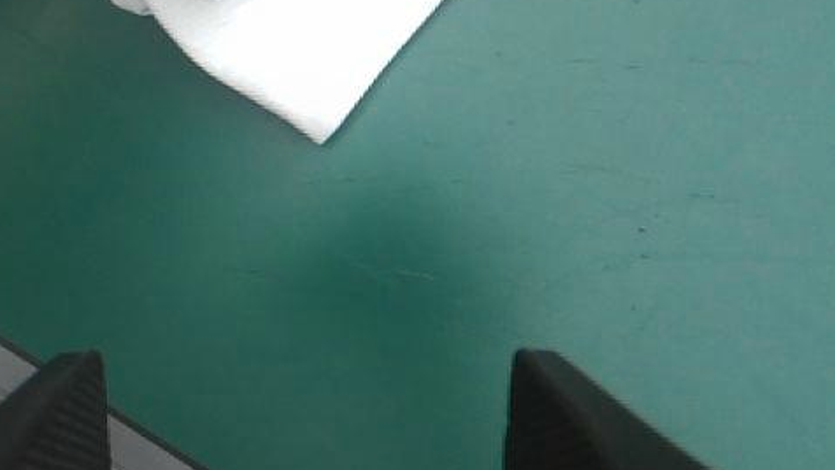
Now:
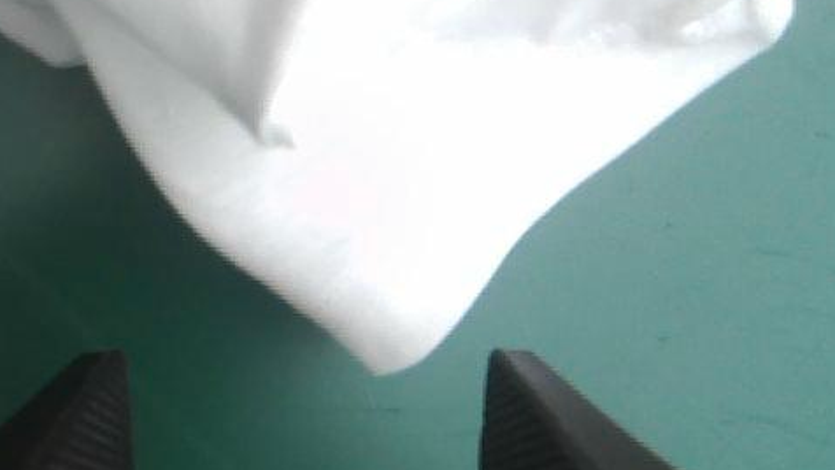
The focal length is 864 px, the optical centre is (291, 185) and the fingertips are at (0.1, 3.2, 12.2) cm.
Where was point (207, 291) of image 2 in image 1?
[226, 116]
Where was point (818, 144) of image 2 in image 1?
out of view
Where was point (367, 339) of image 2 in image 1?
[305, 121]
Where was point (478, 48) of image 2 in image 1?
out of view
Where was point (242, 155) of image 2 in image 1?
[211, 20]
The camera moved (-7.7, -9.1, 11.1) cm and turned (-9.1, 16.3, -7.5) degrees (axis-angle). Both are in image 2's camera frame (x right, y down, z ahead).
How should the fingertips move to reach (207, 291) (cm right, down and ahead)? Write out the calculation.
Match in image 1: (226, 116)
Lens distortion: small
Corrected for the turn = (226, 116) rotated by (9.1, -16.3, 7.5) degrees = (-19, -61)
Parallax in y = -61 - 291 = -352 px
Pixels from centre = -61 - 185 = -246 px
Depth = (focal length * move down - pixels from centre * move ahead) / parallax = (864 * (-9.1) - (-246) * 11.1) / (-352) = (-7862.4 - (-2730.6)) / (-352) = -5131.8 / (-352) = 14.6 cm
Right of the camera = (x - centre x) * depth / focal length = (207 - 291) * 14.6 / 864 = -1.4 cm
Down from the camera = (y - centre y) * depth / focal length = (291 - 185) * 14.6 / 864 = 1.8 cm
From the fingertips = (right, down, depth) - fingertips = (-1.4, 1.8, 14.6) - (0.1, 3.2, 12.2) = (-1.5, -1.4, 2.4) cm
Between the fingers? no
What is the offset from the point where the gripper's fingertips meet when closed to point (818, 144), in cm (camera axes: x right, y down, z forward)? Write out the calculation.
Match in image 1: out of view, so can't triangulate
Depth ~ 17.0 cm
Right of the camera ~ 10.2 cm
Down from the camera ~ -0.8 cm
From the fingertips = (right, down, depth) - fingertips = (10.2, -0.8, 17.0) - (0.1, 3.2, 12.2) = (10.1, -4.0, 4.8) cm
Between the fingers? no
